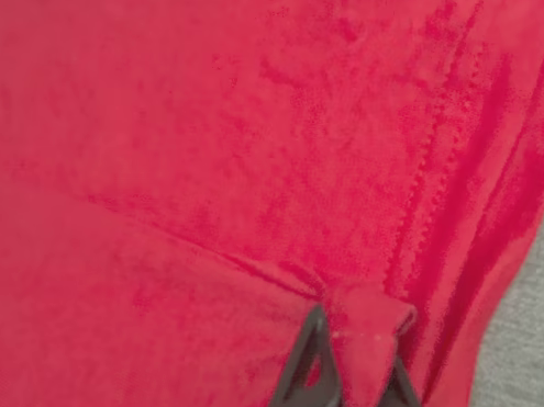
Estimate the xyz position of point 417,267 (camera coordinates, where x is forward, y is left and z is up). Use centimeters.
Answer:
(10.2, -2.8, -1.2)

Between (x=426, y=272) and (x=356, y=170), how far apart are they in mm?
27

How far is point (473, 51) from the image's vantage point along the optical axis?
0.115m

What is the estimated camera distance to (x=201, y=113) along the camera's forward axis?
5.13 inches

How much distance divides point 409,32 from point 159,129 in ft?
0.200

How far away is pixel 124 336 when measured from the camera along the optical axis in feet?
0.383

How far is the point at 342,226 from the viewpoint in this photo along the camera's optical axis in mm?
110

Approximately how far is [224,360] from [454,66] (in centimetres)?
7.8

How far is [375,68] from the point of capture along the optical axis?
0.121 m

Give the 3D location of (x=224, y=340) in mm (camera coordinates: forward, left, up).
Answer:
(109, 10, -28)

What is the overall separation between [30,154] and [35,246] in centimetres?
2.4

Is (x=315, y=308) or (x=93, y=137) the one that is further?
(x=93, y=137)

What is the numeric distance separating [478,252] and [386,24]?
0.057 metres

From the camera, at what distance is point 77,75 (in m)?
0.145

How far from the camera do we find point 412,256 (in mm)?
103

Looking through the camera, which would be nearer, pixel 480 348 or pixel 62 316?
pixel 480 348

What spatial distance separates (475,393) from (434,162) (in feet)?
0.151

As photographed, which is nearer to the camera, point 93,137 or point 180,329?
point 180,329

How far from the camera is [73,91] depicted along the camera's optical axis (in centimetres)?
14.3

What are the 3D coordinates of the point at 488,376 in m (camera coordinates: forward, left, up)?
(0.094, -0.040, -0.032)

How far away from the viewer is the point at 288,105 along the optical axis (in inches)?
4.90
